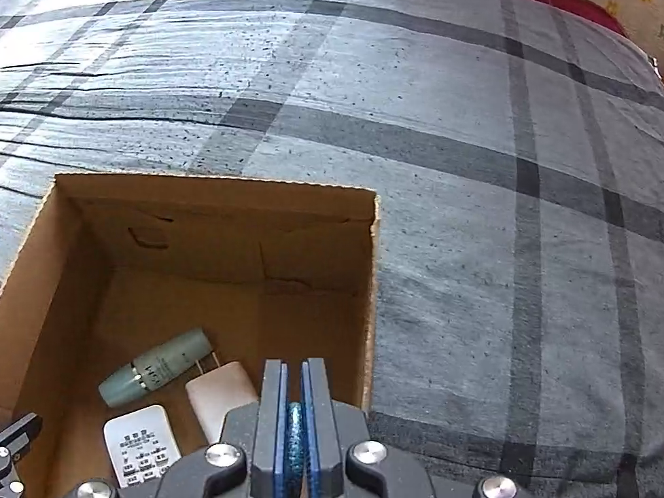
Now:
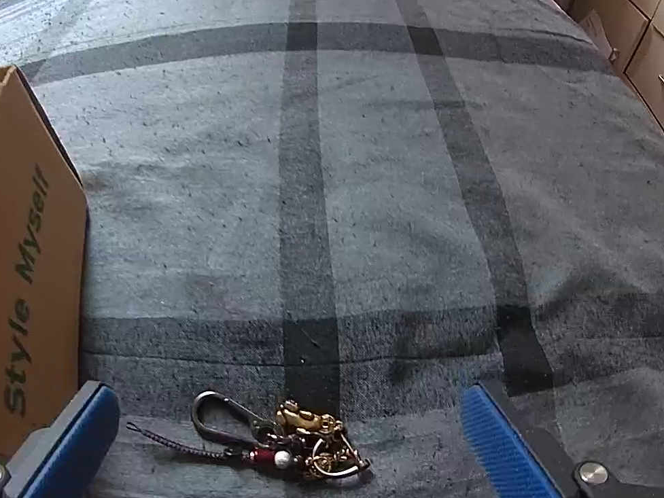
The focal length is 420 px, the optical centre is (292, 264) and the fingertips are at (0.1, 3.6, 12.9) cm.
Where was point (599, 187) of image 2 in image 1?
out of view
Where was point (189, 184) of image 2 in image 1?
[448, 310]
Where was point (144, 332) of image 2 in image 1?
[409, 431]
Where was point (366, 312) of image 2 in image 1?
[554, 445]
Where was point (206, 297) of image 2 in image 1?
[458, 413]
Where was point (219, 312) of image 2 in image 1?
[465, 427]
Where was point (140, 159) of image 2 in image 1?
[406, 272]
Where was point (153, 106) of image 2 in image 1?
[410, 213]
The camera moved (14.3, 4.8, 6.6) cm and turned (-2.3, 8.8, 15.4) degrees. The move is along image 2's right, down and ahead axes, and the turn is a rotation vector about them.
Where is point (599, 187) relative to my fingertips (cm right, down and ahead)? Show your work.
Same point in image 1: out of view, so can't triangulate
Estimated depth ≈ 24.4 cm
Right of the camera ≈ 22.5 cm
Down from the camera ≈ -5.6 cm
From the fingertips = (right, down, depth) - fingertips = (22.5, -5.6, 24.4) - (0.1, 3.6, 12.9) = (22.4, -9.2, 11.5) cm
Is that point where the fingertips would close? no
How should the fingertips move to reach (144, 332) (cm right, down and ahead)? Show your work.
Same point in image 1: (409, 431)
Lens distortion: too large to triangulate
Estimated depth ≈ 21.1 cm
Right of the camera ≈ -7.9 cm
Down from the camera ≈ 3.6 cm
From the fingertips = (right, down, depth) - fingertips = (-7.9, 3.6, 21.1) - (0.1, 3.6, 12.9) = (-8.0, 0.0, 8.2) cm
Is that point where the fingertips would close? no
